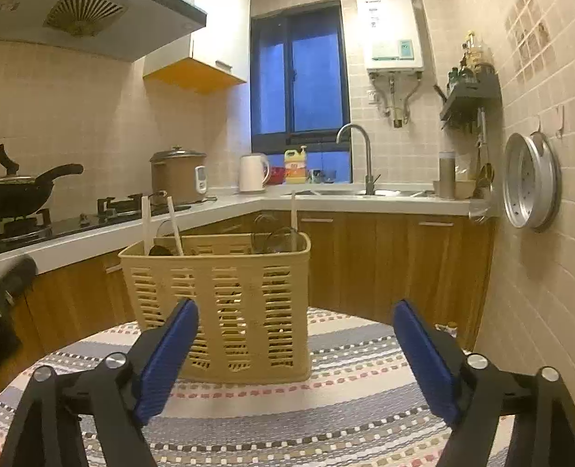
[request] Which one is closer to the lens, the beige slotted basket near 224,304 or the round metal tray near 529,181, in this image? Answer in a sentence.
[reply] The beige slotted basket is nearer the lens.
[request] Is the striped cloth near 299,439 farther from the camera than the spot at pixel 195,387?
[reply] nope
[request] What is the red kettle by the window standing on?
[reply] The kettle by the window is white, not red, and it stands on the countertop.
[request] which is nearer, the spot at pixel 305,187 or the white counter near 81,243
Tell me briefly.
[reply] Looks like the white counter near 81,243.
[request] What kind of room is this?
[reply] A kitchen
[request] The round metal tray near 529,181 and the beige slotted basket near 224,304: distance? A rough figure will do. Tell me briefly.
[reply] approx 86 centimetres
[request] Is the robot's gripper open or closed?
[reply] The gripper is open, with its two fingers spread apart.
